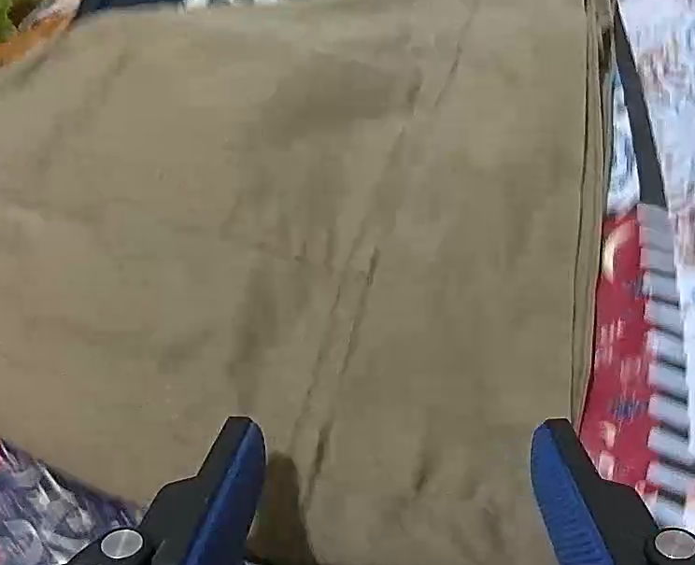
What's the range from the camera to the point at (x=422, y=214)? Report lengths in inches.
7.6 inches
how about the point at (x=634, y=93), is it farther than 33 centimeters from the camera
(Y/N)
N
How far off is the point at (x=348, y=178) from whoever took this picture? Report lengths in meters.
0.197 meters
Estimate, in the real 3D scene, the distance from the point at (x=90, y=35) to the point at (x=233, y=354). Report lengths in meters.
0.216 meters
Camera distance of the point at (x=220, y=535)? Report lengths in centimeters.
8.5 centimeters
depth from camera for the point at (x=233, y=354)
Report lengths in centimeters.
15.6 centimeters
